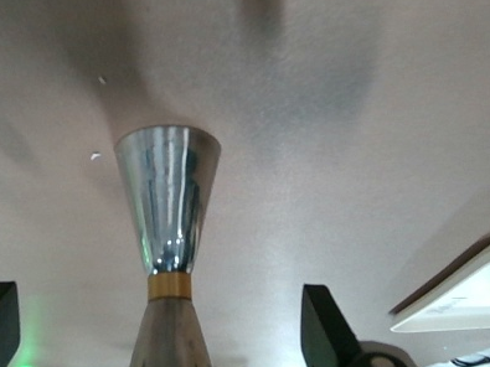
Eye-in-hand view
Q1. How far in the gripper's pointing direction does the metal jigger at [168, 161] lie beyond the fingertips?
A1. 1.0 cm

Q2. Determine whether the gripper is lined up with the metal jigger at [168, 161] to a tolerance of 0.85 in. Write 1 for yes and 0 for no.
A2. 0

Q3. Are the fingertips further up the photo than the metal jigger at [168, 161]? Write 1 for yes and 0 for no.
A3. 0

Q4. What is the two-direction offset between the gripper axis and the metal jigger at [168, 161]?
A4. 0.3 cm to the right and 5.0 cm up

